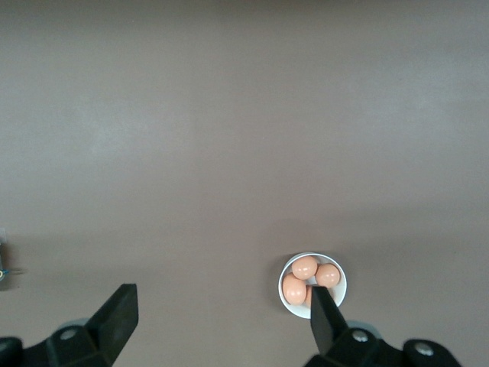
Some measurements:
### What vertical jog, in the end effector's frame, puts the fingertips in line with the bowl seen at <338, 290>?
16.7 cm down

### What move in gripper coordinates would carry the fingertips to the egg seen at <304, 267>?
11.3 cm right; 12.0 cm down; 32.9 cm forward

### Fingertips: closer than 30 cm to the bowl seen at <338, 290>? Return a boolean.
False

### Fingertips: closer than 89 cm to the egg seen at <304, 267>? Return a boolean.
True

